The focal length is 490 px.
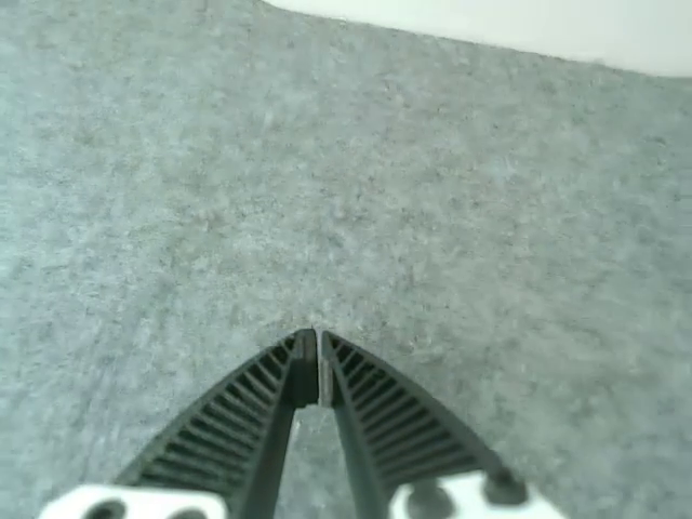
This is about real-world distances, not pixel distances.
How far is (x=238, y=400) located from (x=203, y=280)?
0.16 metres

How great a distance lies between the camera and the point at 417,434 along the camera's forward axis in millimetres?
91

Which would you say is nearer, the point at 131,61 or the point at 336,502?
the point at 336,502

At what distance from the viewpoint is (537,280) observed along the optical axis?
11.37 inches

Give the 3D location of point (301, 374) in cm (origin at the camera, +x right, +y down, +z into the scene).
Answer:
(-1.1, 2.9, 12.2)

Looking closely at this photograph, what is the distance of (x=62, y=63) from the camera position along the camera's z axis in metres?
0.34

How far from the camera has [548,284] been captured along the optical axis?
288 mm

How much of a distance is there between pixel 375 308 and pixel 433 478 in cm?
18.3

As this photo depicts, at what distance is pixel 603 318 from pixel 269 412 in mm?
242

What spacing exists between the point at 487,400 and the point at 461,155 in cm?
17.9

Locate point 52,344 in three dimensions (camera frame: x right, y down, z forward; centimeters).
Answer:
(-13.5, 3.9, 22.7)

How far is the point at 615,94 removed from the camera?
1.385 ft

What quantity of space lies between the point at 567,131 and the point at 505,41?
0.404ft

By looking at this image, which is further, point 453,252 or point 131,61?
point 131,61

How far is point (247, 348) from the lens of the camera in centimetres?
23.9

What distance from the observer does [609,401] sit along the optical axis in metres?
0.25

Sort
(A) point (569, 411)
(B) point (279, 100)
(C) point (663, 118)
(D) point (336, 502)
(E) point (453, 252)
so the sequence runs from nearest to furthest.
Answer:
(D) point (336, 502) < (A) point (569, 411) < (E) point (453, 252) < (B) point (279, 100) < (C) point (663, 118)

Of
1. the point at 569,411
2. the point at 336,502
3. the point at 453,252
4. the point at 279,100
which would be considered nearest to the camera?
the point at 336,502

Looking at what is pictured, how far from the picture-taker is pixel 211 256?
0.27 meters

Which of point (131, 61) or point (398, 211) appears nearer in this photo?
point (398, 211)

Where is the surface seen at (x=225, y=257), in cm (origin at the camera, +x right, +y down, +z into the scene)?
(-6.5, -0.1, 26.8)

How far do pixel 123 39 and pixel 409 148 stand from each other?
231 mm

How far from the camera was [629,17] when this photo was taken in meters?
0.43
